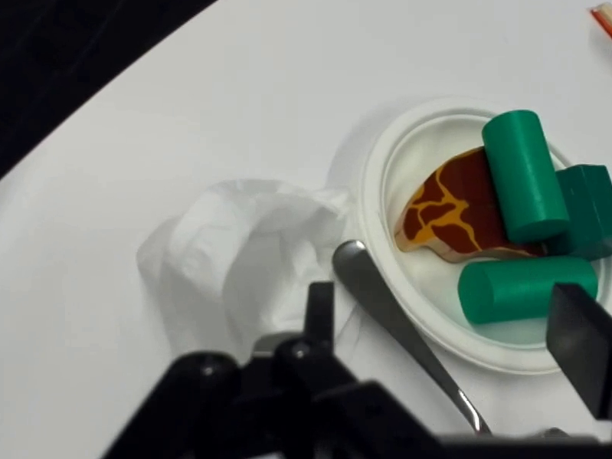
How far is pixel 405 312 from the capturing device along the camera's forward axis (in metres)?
0.246

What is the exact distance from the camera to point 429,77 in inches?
12.99

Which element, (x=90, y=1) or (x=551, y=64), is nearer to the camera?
(x=551, y=64)

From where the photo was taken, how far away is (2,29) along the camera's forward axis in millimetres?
1157

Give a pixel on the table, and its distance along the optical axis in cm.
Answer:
(96,224), 23.5 cm

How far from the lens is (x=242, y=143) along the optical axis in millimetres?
273

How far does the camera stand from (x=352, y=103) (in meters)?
0.303

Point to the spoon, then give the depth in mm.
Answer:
[392,313], 244 mm

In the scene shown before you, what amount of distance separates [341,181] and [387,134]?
0.107 feet

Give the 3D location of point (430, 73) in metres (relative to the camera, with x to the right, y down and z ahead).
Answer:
(0.073, -0.092, 0.331)

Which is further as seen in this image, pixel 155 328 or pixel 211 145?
pixel 211 145

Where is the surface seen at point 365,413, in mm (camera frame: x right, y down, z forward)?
(10, 31, 92)

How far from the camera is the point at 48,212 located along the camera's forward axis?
0.757ft

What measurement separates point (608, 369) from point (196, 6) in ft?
4.465

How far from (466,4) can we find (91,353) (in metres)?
0.309

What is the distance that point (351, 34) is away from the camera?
0.325 m

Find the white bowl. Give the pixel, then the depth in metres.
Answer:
(372, 209), 0.258 metres

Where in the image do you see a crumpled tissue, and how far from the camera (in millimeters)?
[242,263], 176 millimeters

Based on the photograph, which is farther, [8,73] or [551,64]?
[8,73]

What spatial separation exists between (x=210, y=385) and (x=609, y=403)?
94 millimetres

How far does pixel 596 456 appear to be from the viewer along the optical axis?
89 millimetres

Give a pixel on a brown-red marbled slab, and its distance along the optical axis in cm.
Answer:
[449,209], 27.1 cm
